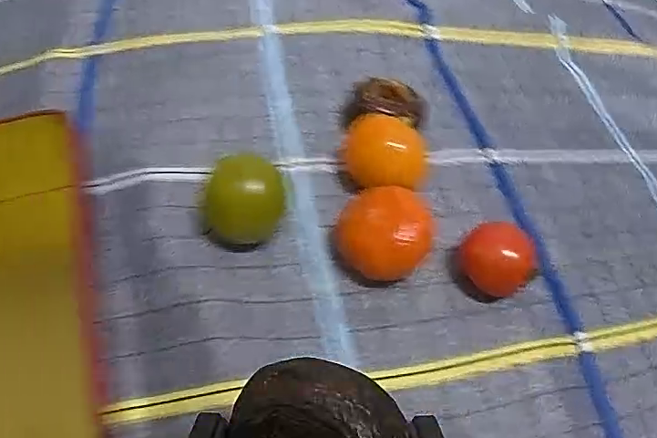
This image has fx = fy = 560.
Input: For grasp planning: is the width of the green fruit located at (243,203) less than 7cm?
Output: yes
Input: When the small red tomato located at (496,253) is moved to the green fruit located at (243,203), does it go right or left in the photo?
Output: left
